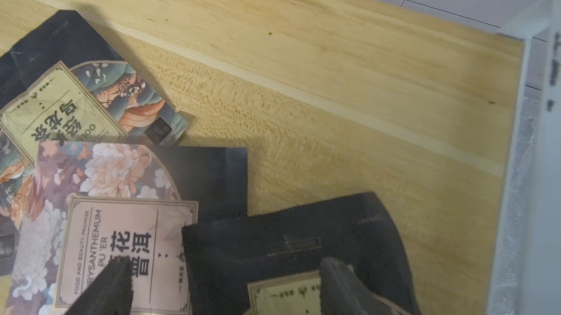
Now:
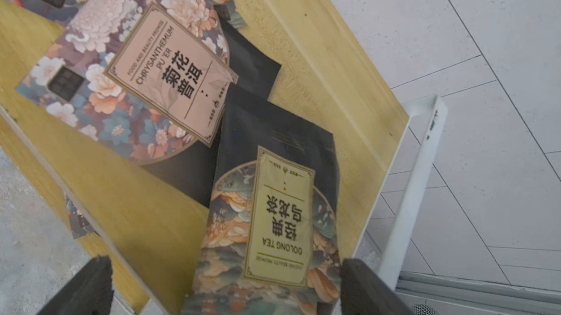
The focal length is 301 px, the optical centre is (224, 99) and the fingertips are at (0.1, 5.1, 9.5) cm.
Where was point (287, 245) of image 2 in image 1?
out of view
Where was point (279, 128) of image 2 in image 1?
[272, 237]
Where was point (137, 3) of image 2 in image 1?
[59, 209]
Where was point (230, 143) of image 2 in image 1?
[208, 303]
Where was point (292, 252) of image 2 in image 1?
out of view
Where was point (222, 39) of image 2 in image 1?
[161, 172]
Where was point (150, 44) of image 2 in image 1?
[84, 247]
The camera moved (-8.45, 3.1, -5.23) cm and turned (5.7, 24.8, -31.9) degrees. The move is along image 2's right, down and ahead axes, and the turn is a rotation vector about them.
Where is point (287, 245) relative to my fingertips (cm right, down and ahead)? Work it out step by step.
Match in image 1: out of view, so can't triangulate
Depth ≈ 12.0 cm
Right of the camera ≈ 2.5 cm
Down from the camera ≈ 5.4 cm
From the fingertips = (right, down, depth) - fingertips = (2.5, 5.4, 12.0) - (0.1, 5.1, 9.5) = (2.4, 0.3, 2.5) cm
Is that point where the fingertips would close? no
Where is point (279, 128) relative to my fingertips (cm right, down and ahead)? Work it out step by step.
Match in image 1: (272, 237)
Lens distortion: small
Corrected for the turn = (272, 237) rotated by (-5.7, -24.8, 31.9) degrees = (42, 254)
Shift in x = 42 - 279 = -237 px
Pixels from centre = 42 - 224 = -182 px
Depth = (focal length · move right - pixels from centre · move ahead) / shift = (301 · (-8.45) - (-182) · (-5.23)) / (-237) = (-2543.45 - 951.86) / (-237) = -3495.31 / (-237) = 14.7 cm
Right of the camera = (x - centre x) · depth / focal length = (279 - 224) · 14.7 / 301 = 2.7 cm
Down from the camera = (y - centre y) · depth / focal length = (128 - 99) · 14.7 / 301 = 1.4 cm
From the fingertips = (right, down, depth) - fingertips = (2.7, 1.4, 14.7) - (0.1, 5.1, 9.5) = (2.6, -3.7, 5.2) cm
Is that point where the fingertips would close? no
